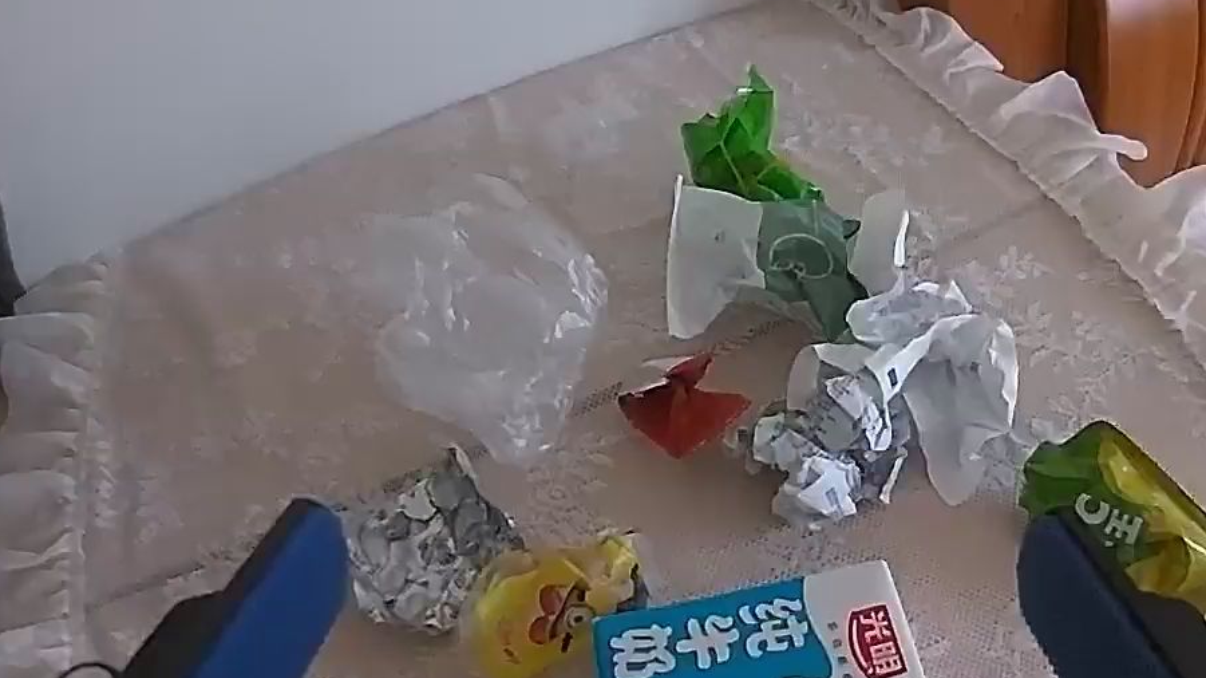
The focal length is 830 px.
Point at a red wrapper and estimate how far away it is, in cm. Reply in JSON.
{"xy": [679, 414], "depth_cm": 34.9}
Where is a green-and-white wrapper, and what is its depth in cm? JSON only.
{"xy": [762, 227], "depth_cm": 37.1}
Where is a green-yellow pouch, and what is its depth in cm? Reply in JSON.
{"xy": [1149, 524], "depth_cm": 27.3}
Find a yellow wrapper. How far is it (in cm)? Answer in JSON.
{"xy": [541, 607], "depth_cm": 28.5}
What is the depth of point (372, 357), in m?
0.41
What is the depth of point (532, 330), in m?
0.33
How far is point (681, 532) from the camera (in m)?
0.33
